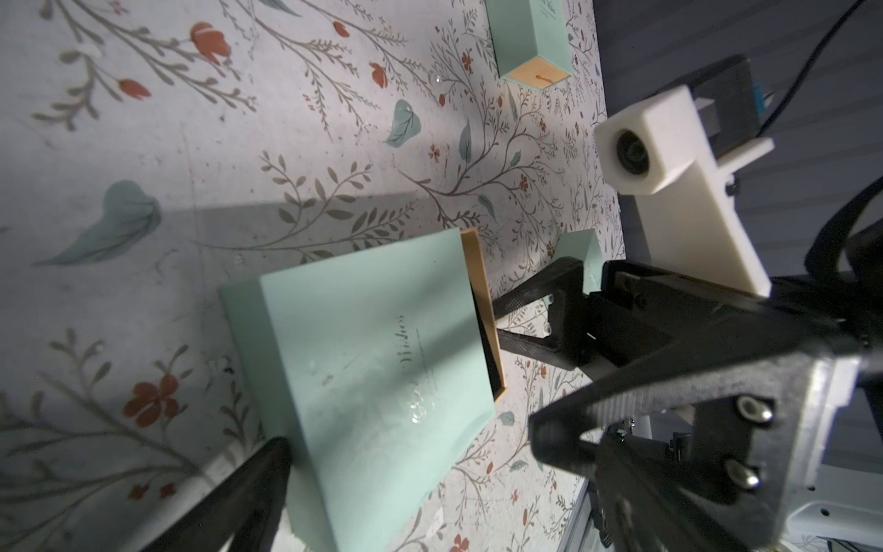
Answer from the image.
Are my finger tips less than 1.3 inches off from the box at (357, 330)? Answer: No
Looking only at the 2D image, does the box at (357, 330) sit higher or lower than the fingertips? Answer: Higher
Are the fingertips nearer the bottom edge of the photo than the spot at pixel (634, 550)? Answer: No
